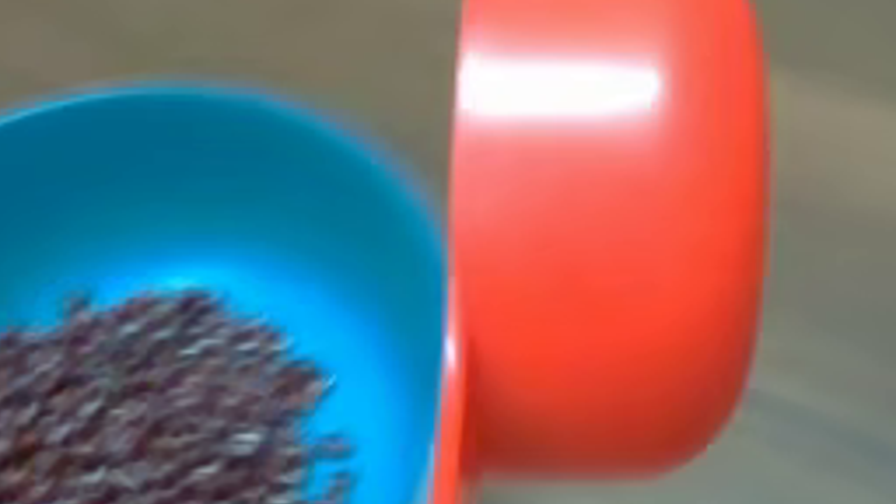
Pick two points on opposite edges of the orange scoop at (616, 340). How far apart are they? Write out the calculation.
Physical size ≈ 2.7 cm
Opposite edges: (450, 329), (750, 349)
Apparent size = √((750 − 450)² + (349 − 329)²) = 301 px
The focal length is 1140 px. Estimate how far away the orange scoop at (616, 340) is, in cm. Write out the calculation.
Depth = focal length × physical size ÷ apparent size = 1140 × 2.7 ÷ 301 = 10.2 cm
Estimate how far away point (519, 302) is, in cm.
9.7
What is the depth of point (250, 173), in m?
0.318
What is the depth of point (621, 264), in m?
0.097
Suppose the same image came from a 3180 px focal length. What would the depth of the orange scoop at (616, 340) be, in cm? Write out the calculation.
Depth = focal length × physical size ÷ apparent size = 3180 × 2.7 ÷ 301 = 28.5 cm
